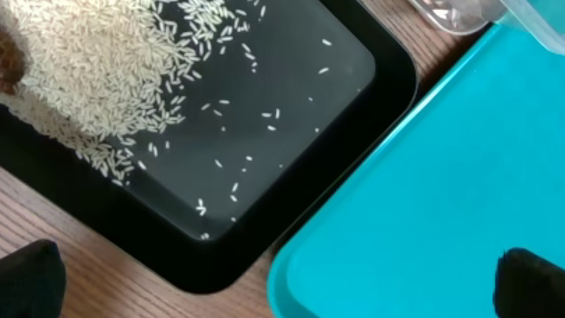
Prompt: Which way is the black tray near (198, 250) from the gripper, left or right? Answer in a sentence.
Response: Relative to the gripper, the black tray near (198, 250) is on the left.

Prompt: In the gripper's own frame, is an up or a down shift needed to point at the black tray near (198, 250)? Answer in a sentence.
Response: For pointing at the black tray near (198, 250), the required vertical shift in the gripper's own frame is down.

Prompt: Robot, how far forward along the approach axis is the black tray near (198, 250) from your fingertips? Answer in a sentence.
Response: The approach-axis offset between the TCP and the black tray near (198, 250) is 15.2 cm.

